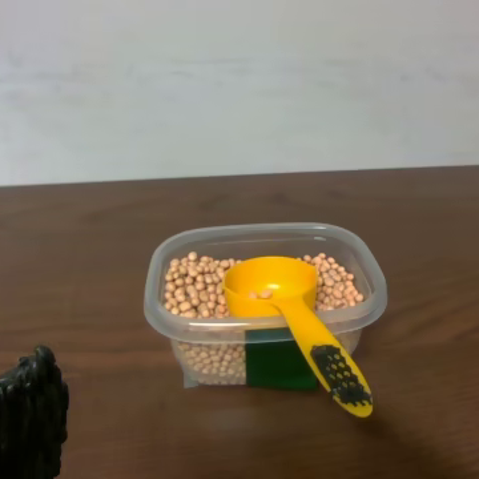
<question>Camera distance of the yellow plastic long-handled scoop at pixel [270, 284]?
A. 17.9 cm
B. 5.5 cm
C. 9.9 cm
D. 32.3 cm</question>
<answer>D.</answer>
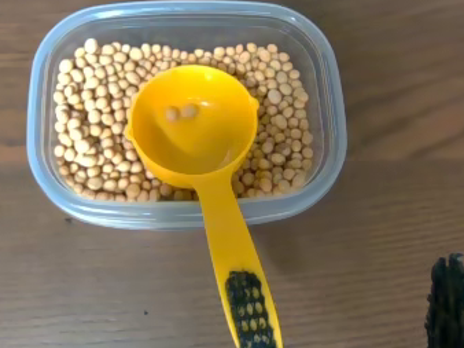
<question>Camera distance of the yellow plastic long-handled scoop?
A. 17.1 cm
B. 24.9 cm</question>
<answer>B.</answer>
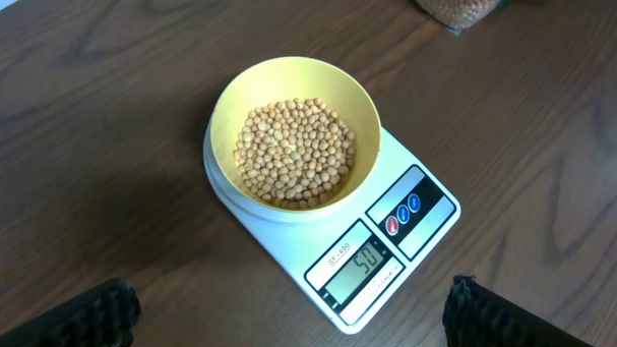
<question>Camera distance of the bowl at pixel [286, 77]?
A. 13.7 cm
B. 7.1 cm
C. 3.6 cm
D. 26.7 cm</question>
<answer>D.</answer>
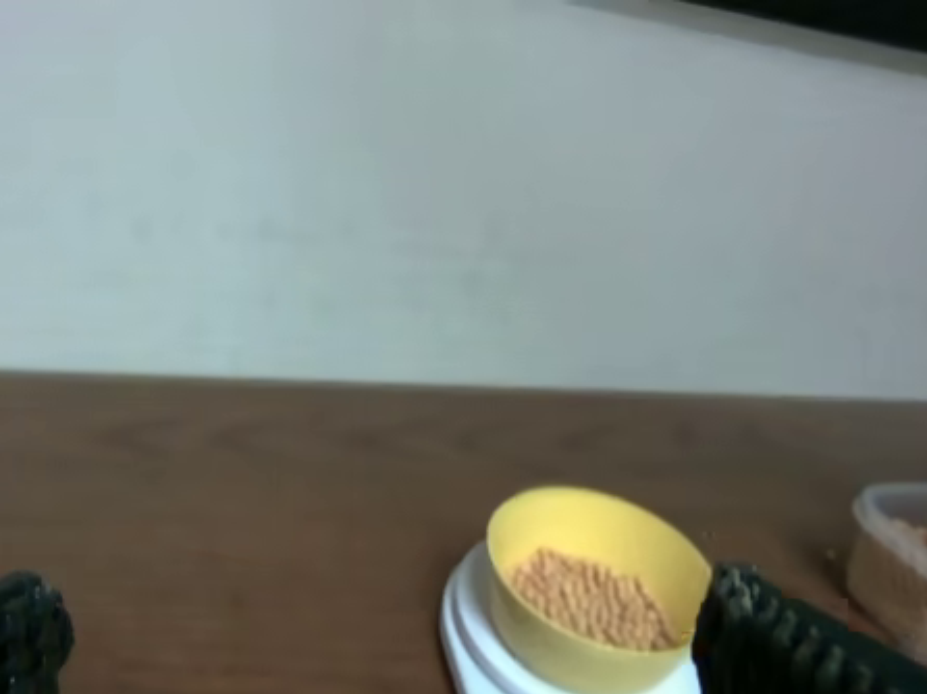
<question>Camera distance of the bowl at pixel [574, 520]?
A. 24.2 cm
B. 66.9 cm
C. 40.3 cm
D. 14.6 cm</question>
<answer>C.</answer>
